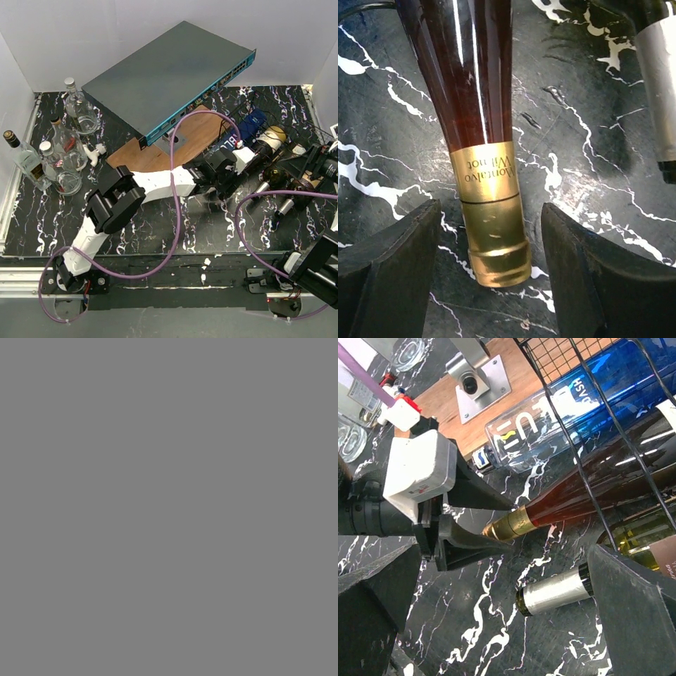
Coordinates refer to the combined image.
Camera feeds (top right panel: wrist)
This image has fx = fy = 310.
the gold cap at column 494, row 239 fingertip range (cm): 2.2
